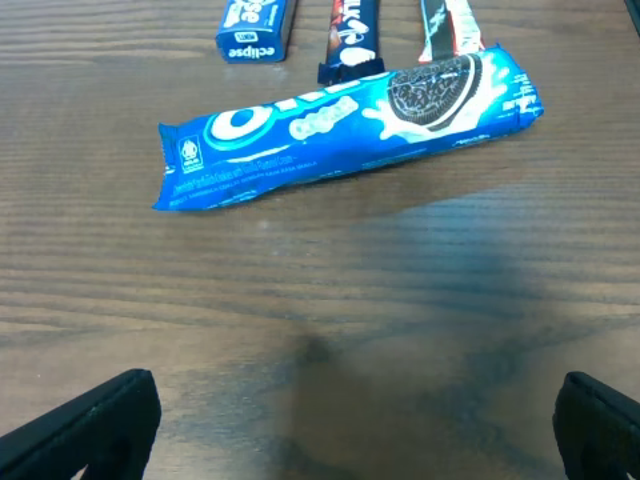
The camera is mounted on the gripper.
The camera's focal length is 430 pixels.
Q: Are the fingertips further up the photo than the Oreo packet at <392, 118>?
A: no
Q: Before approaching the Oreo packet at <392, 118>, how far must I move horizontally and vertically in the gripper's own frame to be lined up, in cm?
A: right by 1.9, up by 3.6
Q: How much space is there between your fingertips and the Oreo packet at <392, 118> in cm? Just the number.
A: 13.3
